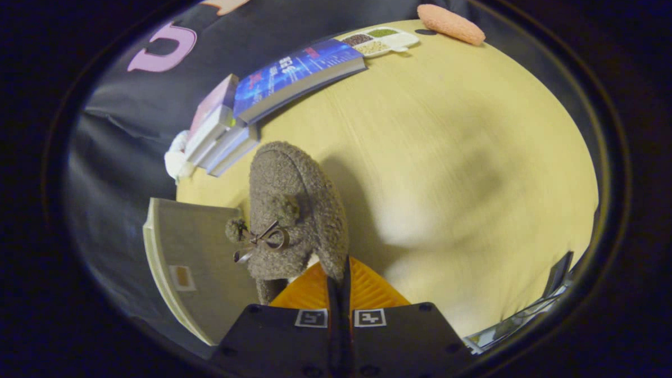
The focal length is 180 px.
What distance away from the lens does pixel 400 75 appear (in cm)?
23.9

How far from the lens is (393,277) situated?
0.188 m

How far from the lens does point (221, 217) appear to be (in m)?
0.262

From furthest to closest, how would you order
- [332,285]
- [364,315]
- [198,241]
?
[198,241], [332,285], [364,315]

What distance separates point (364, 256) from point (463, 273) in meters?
0.127

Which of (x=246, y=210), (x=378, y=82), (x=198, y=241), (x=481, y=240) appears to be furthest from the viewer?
(x=246, y=210)

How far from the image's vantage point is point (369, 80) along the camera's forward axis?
26.1 centimetres

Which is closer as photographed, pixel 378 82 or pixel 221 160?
pixel 378 82

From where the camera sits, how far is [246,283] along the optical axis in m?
0.239

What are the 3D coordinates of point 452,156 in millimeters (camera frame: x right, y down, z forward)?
(141, -46, 189)

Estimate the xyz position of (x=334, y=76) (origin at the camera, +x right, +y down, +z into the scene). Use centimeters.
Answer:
(-0.5, -23.0, 27.1)

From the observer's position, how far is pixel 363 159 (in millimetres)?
235

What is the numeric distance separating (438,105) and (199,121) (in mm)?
508

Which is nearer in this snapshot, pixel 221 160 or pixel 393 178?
pixel 393 178

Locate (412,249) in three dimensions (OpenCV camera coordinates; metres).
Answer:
(0.087, 0.079, 0.188)

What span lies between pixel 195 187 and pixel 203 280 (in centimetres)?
40.7

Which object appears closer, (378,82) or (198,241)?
(198,241)

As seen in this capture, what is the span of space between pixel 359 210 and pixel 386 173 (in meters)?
0.062

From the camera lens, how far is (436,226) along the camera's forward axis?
182mm

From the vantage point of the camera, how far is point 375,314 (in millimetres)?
62

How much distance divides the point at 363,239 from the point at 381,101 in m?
0.226

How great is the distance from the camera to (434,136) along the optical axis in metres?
0.203

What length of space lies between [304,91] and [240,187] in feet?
0.795
